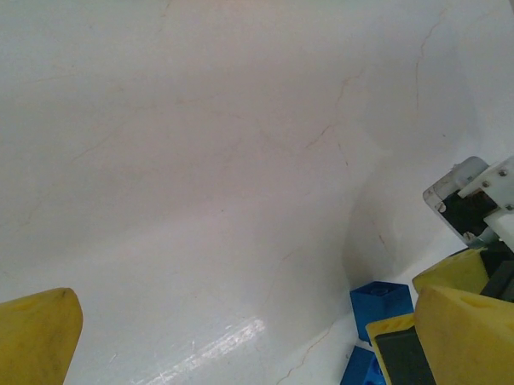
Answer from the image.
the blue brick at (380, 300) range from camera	24.2cm.
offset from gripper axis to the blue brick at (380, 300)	Right: 9.9cm, down: 11.2cm.
